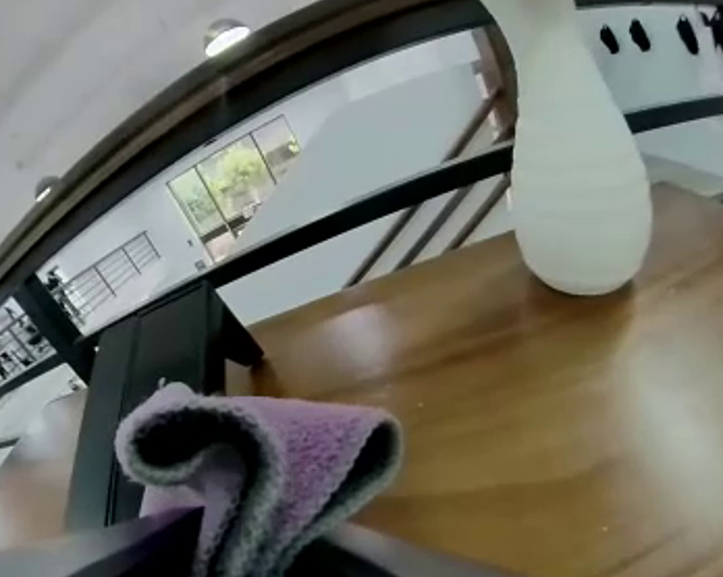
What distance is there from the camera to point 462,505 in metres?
0.176

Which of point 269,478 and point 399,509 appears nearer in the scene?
point 269,478

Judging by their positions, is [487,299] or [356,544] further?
[487,299]

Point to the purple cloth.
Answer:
(273, 445)

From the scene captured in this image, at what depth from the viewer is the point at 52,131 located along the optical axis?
3.283m

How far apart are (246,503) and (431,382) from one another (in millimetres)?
220

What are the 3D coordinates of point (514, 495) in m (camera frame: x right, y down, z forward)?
(0.103, 0.117, 0.175)

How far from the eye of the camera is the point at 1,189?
2.924 m

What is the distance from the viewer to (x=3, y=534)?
0.139 m

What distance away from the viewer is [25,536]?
14.4cm

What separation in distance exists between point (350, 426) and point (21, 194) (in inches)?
257.41

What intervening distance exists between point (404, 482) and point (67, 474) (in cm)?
40.3

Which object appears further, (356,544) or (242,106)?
(242,106)

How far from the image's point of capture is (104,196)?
354 mm

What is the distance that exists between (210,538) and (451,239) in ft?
6.699

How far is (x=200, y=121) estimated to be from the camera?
13.91 inches

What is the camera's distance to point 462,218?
1.967 meters

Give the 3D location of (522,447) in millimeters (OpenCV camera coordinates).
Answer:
(114, 97, 201)
